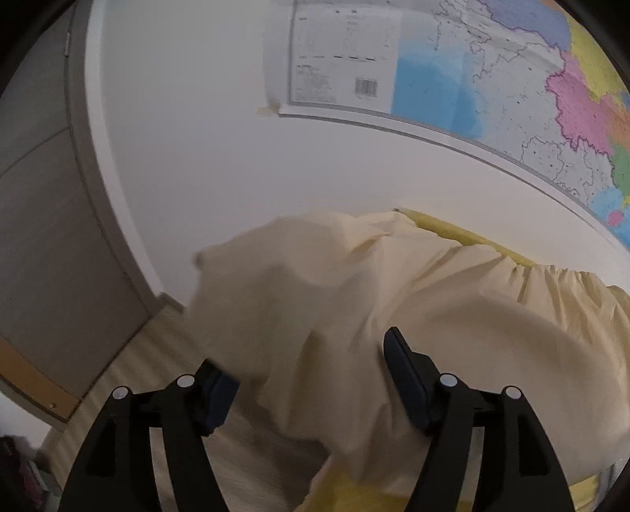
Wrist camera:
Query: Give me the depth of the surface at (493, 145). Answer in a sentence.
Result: The scene depth at the surface at (493, 145) is 192mm.
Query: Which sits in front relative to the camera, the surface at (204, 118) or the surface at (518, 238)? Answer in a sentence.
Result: Of the surface at (204, 118) and the surface at (518, 238), the lower depth value goes to the surface at (518, 238).
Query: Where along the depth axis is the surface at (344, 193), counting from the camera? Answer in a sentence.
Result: The surface at (344, 193) has a depth from the camera of 327mm.
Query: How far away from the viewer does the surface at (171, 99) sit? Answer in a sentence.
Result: The camera sees the surface at (171, 99) at a depth of 329mm.
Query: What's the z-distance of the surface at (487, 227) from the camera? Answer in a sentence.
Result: From where the picture was taken, the surface at (487, 227) is about 253mm away.
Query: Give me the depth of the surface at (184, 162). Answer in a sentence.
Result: The surface at (184, 162) has a depth from the camera of 427mm.
